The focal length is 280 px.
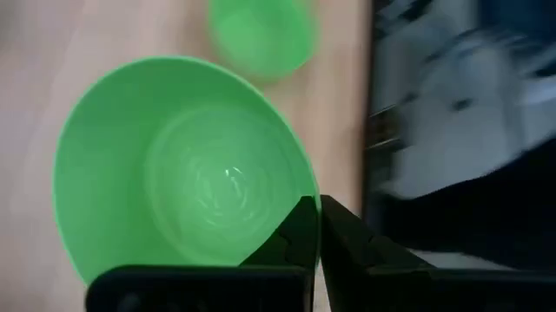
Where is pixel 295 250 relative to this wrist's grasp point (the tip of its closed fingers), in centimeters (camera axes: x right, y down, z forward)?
(-0.7, 0.2, -4.6)

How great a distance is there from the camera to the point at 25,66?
0.850 feet

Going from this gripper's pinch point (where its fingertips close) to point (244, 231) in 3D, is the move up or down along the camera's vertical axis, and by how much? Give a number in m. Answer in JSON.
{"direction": "down", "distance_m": 0.019}

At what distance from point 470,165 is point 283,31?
163.4 cm

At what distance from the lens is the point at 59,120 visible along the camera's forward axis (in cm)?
25.8

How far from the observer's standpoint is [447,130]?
61.94 inches

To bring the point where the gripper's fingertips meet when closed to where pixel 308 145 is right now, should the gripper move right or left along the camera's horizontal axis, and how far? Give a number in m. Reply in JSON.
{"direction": "right", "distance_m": 0.024}

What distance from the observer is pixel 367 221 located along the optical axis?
13.35 inches

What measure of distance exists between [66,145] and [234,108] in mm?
73

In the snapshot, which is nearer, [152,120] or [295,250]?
[295,250]

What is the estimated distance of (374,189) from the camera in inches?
13.74

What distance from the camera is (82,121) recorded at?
0.118m

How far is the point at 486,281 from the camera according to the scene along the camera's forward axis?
3.5 cm

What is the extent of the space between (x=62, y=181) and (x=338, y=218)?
11.5 centimetres

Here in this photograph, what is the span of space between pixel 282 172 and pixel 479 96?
199.5cm

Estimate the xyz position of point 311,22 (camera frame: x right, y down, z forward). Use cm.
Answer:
(3.6, -15.9, 32.6)

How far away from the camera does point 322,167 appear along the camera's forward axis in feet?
1.111

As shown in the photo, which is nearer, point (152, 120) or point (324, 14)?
point (152, 120)

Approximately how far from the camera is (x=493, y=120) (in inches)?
68.01

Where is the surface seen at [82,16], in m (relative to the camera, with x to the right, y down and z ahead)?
(-0.203, -0.147, 0.286)

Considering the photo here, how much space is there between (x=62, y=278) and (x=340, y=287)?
0.267m

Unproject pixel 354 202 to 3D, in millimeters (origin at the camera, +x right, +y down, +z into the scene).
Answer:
(90, 52, 343)

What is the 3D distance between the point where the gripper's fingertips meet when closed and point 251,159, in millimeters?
48

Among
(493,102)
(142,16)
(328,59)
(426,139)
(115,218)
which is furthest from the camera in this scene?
(493,102)

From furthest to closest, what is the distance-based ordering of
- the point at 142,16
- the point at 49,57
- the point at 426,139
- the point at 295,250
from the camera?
the point at 426,139 > the point at 142,16 > the point at 49,57 > the point at 295,250

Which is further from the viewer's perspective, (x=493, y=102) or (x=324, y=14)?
(x=493, y=102)

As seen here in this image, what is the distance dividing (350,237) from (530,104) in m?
1.909
